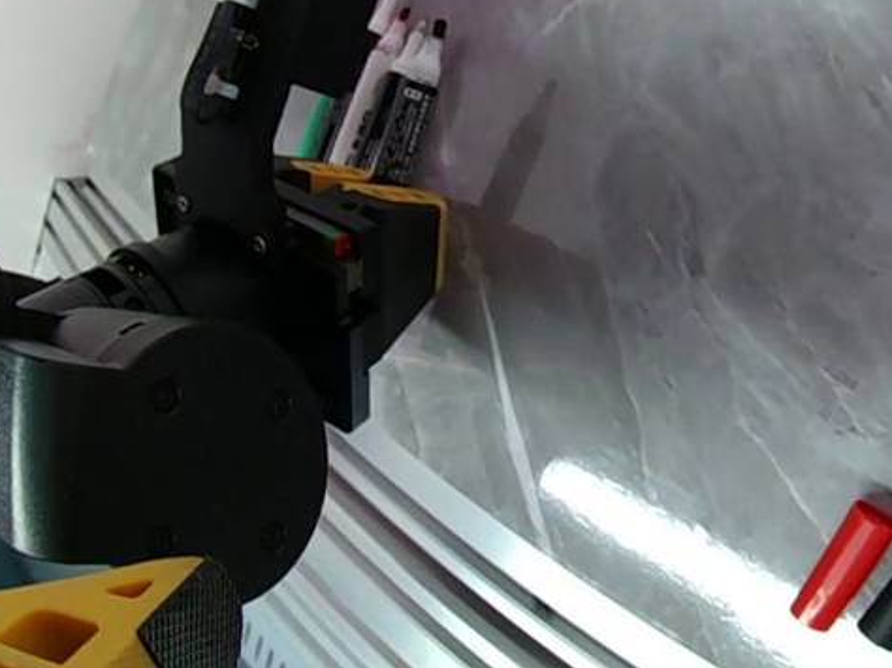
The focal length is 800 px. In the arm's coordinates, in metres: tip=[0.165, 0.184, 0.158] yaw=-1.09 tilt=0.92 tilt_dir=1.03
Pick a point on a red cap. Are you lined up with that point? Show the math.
Red cap: pixel (866, 529)
Spot straight below the gripper: (858, 506)
Offset right in the picture ≈ 0.003 m
Offset up in the picture ≈ -0.006 m
Picture right, in the arm's axes = (cos(yaw), sin(yaw)) = (cos(-1.09), sin(-1.09)) = (0.462, -0.887)
Picture up, in the arm's axes = (-sin(yaw), cos(yaw)) = (0.887, 0.462)
Move = offset right · picture right + offset up · picture up = 0.003 · (0.462, -0.887) + (-0.006) · (0.887, 0.462) = (-0.004, -0.005) m
Goal = tip + move = (0.165, 0.184) + (-0.004, -0.005) = (0.161, 0.179) m
Distance to move = √((-0.004)² + (-0.005)²) = 0.006 m
Lined up (within 0.02 m)? 0.006 < 0.02, so yes
